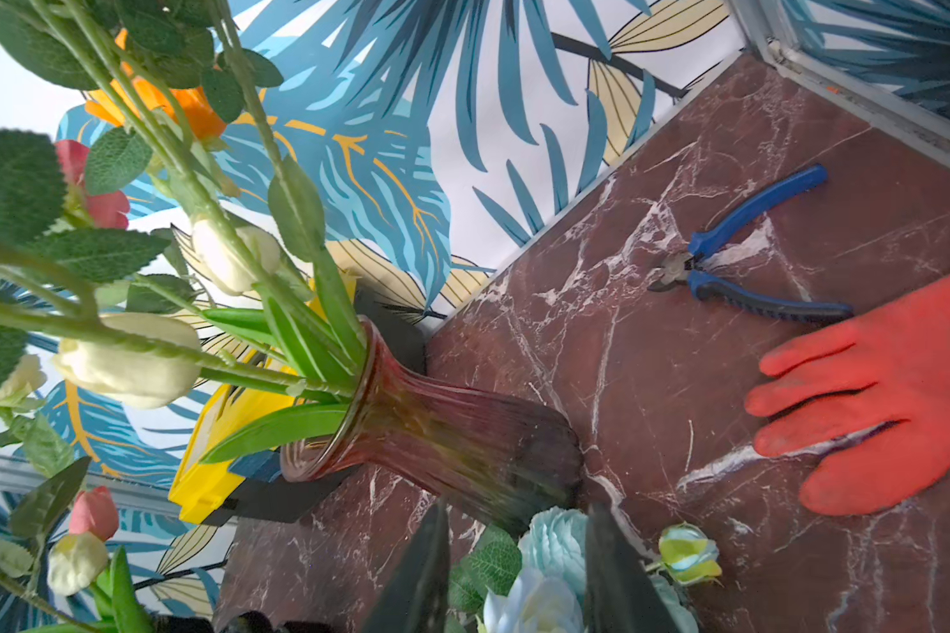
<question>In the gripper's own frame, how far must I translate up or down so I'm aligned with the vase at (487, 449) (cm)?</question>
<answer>Down by 15.0cm.</answer>
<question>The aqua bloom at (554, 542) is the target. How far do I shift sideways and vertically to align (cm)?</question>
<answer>Right by 2.7cm, down by 19.4cm.</answer>
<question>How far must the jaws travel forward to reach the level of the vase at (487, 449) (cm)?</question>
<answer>15.9cm.</answer>
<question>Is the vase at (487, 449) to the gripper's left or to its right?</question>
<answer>Left.</answer>
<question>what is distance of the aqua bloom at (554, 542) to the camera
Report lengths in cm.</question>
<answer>29.3cm.</answer>
